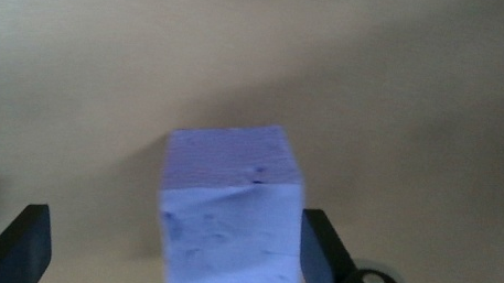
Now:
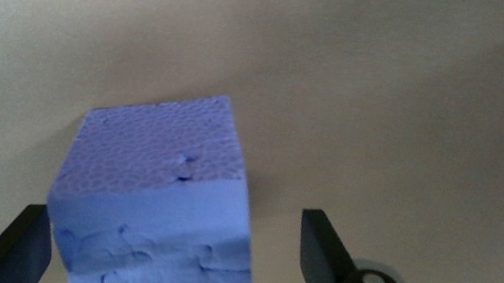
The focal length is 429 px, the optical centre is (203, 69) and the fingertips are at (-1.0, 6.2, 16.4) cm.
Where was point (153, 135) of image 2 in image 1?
[229, 151]
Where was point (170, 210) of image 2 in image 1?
[245, 204]
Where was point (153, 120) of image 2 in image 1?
[226, 140]
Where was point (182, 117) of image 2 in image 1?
[247, 139]
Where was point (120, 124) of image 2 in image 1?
[201, 142]
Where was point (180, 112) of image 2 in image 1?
[245, 136]
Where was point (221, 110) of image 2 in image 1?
[276, 136]
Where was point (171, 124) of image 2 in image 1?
[240, 144]
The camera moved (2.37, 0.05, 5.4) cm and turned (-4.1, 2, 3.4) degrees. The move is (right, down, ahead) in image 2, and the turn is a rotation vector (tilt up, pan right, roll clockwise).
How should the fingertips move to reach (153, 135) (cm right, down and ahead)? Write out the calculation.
Match in image 1: (229, 151)
Lens distortion: small
With the camera's turn undone = (229, 151) rotated by (4.1, -2, -3.4) degrees = (218, 118)
Shift in x = 218 - 153 = 65 px
Pixels from centre = 218 - 203 = 15 px
Depth = (focal length · move right - pixels from centre · move ahead) / shift = (429 · 2.37 - 15 · 5.4) / 65 = (1016.73 - 81) / 65 = 935.73 / 65 = 14.4 cm
Right of the camera = (x - centre x) · depth / focal length = (153 - 203) · 14.4 / 429 = -1.7 cm
Down from the camera = (y - centre y) · depth / focal length = (135 - 69) · 14.4 / 429 = 2.2 cm
From the fingertips = (right, down, depth) - fingertips = (-1.7, 2.2, 14.4) - (-1.0, 6.2, 16.4) = (-0.7, -4.0, -2.0) cm
Between the fingers? no
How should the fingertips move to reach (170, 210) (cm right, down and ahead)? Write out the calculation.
Match in image 1: (245, 204)
Lens distortion: small
With the camera's turn undone = (245, 204) rotated by (4.1, -2, -3.4) degrees = (236, 168)
Shift in x = 236 - 170 = 66 px
Pixels from centre = 236 - 203 = 33 px
Depth = (focal length · move right - pixels from centre · move ahead) / shift = (429 · 2.37 - 33 · 5.4) / 66 = (1016.73 - 178.2) / 66 = 838.53 / 66 = 12.7 cm
Right of the camera = (x - centre x) · depth / focal length = (170 - 203) · 12.7 / 429 = -1.0 cm
Down from the camera = (y - centre y) · depth / focal length = (210 - 69) · 12.7 / 429 = 4.2 cm
From the fingertips = (right, down, depth) - fingertips = (-1.0, 4.2, 12.7) - (-1.0, 6.2, 16.4) = (0.0, -2.0, -3.7) cm
Between the fingers? no
